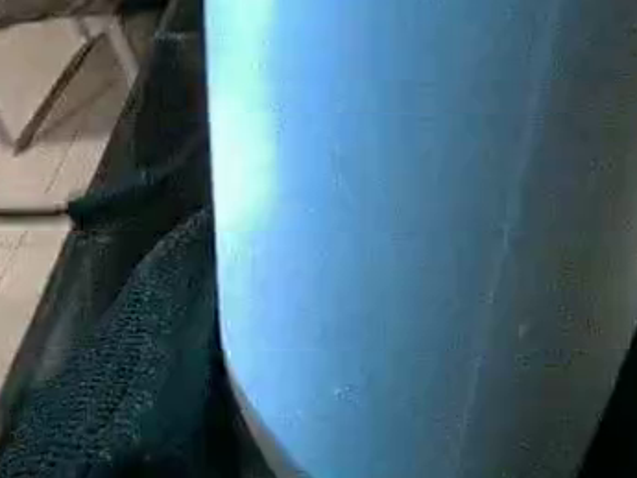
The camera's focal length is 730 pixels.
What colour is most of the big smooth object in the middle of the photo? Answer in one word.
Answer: Blue
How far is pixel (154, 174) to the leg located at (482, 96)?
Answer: Somewhere around 316 millimetres.
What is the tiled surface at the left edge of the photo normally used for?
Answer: Walking on
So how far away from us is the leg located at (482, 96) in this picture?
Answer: Maybe 52 millimetres.
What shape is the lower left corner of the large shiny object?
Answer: It is rounded, curving smoothly inward toward the bottom.
